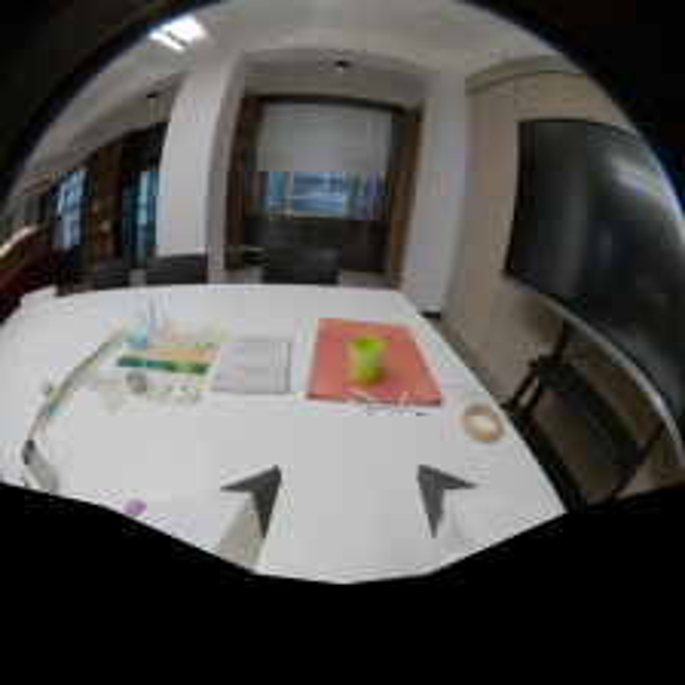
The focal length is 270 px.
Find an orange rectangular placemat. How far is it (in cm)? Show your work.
Pixel: (402, 368)
Edges: (312, 358), (425, 364)
Size in the image = sqrt((425 - 312)^2 + (364 - 358)^2) = 113 px
Physical size: about 29.1 cm
Distance from the camera = focal length * physical size / size in the image = 270 * 29.1 / 113 = 69.5 cm
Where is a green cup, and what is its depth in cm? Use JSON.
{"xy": [359, 359], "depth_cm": 54.8}
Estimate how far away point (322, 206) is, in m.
4.275
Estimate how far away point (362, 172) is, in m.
3.920
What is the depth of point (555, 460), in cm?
106.6
